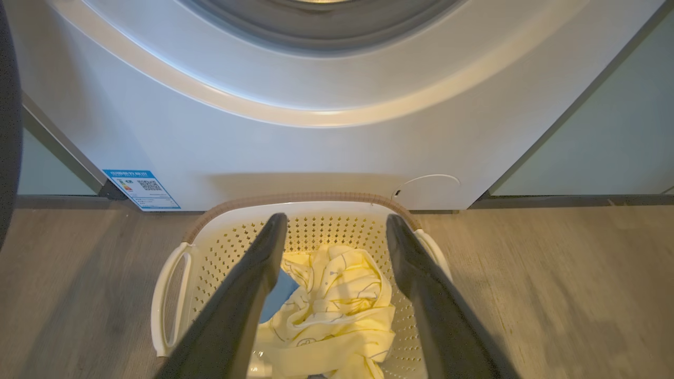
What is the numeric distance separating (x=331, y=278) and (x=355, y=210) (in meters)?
0.097

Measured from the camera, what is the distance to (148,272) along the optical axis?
1.330ft

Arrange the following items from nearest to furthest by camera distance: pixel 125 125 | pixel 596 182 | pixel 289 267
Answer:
pixel 125 125 → pixel 289 267 → pixel 596 182

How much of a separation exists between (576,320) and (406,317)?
34.7 centimetres

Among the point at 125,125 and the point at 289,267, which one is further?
the point at 289,267

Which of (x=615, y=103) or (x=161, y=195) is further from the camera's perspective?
(x=161, y=195)

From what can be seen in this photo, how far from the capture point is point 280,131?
11.81 inches

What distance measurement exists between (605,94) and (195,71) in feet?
1.466

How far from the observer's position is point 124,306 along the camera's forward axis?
0.374 meters

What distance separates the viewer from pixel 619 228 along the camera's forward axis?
544 millimetres

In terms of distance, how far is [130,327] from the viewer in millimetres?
358

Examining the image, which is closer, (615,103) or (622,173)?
(615,103)

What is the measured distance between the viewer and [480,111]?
292 mm

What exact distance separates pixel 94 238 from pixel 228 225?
301 mm

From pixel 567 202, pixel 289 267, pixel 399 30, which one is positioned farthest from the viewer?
pixel 567 202

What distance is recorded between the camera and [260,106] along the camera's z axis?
282 millimetres

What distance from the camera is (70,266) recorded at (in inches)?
15.81

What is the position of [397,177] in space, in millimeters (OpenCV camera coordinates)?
(89, -10, 390)

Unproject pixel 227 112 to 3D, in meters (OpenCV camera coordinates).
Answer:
(-0.117, -0.076, 0.273)

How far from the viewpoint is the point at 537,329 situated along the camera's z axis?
40.5 centimetres

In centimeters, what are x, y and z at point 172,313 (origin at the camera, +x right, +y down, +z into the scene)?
(-17.0, 13.4, 26.1)

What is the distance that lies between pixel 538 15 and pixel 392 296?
326mm

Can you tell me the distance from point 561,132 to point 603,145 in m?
0.093
